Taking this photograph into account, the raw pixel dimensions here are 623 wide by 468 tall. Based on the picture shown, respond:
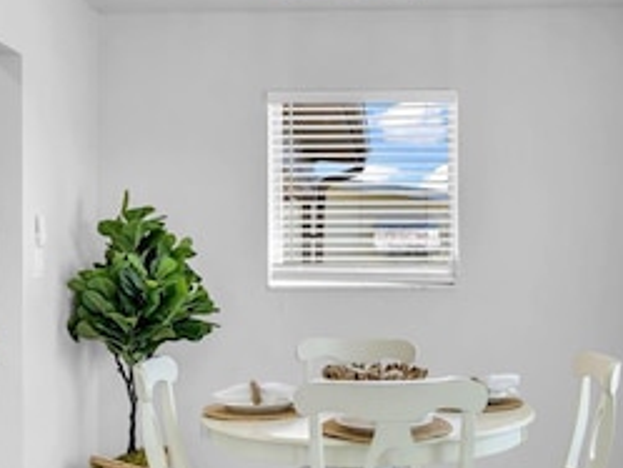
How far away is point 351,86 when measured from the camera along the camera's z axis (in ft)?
16.3

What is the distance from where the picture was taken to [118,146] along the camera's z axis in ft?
16.6

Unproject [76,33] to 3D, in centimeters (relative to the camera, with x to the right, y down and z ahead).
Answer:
(-114, -97, 474)

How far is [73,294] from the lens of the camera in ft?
14.9

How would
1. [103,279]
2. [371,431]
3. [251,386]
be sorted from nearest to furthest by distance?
1. [371,431]
2. [251,386]
3. [103,279]

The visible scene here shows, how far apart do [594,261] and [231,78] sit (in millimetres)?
2121

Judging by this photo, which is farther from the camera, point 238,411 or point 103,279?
point 103,279

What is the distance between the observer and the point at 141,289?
4344 mm

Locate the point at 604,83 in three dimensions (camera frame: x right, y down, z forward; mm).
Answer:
(1517, -771, 4837)

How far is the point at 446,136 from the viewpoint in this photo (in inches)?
194

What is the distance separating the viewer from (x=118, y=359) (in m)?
4.57

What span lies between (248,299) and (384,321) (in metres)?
0.72

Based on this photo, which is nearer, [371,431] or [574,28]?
[371,431]

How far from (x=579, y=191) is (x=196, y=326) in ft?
6.80

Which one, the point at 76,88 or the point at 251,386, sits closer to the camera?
the point at 251,386

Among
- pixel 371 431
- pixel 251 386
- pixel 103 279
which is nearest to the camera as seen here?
pixel 371 431

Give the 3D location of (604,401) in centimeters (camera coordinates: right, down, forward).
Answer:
(94, 54, 292)

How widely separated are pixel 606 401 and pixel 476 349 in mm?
1906

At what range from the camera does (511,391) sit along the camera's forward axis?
3149 millimetres

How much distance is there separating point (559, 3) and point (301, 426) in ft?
9.68

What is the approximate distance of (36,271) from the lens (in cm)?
416

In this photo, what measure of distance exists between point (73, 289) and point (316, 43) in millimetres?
1771

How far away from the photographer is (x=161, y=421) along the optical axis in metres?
3.51
